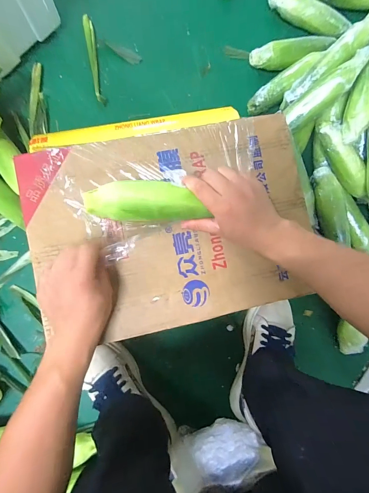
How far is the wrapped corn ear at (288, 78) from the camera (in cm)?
59.7
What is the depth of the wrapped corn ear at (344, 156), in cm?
55.9
